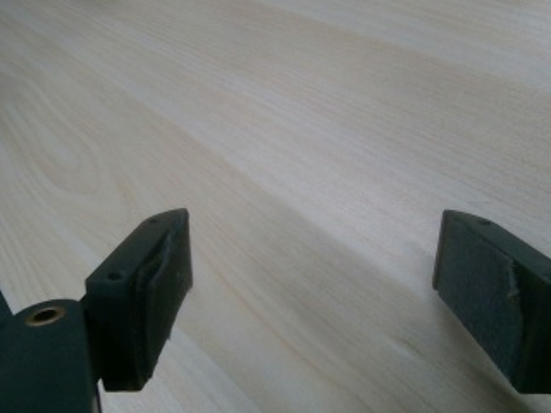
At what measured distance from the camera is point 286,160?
152mm

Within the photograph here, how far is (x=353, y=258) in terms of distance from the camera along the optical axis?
126 mm

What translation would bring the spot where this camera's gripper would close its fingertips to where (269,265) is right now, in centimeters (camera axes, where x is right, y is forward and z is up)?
(-1.2, 2.3, -1.5)

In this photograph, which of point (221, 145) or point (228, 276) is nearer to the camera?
point (228, 276)

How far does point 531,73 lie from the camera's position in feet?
0.43

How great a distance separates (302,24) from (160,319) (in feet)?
0.51

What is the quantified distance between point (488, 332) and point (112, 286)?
2.89 inches

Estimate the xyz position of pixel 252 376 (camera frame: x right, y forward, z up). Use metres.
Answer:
(-0.007, 0.121, -0.055)

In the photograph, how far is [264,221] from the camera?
5.66 inches

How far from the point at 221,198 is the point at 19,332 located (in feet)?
0.33

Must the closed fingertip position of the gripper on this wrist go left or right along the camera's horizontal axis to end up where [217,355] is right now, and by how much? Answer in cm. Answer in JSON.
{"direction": "left", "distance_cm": 2.9}

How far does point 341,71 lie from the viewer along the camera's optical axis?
16.2 centimetres

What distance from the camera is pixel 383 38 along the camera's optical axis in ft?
0.53

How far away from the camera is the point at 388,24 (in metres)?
0.16

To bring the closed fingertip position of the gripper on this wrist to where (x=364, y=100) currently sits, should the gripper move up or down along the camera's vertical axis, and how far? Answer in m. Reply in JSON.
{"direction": "up", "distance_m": 0.049}

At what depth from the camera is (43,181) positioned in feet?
0.65

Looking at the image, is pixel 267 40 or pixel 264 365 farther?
pixel 267 40

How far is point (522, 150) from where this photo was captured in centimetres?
12.2

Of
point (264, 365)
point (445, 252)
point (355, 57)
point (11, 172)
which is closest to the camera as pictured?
point (445, 252)

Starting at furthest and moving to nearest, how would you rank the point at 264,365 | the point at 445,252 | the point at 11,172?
the point at 11,172
the point at 264,365
the point at 445,252

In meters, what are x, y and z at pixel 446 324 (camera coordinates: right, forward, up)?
(0.050, 0.109, -0.035)

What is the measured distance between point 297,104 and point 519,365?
0.12 metres

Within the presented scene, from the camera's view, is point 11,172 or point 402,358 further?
point 11,172

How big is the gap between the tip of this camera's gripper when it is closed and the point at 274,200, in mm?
36

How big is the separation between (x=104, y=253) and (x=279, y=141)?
3.57 inches

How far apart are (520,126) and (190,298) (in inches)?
5.18

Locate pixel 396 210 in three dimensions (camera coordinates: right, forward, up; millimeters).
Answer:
(42, 128, -1)
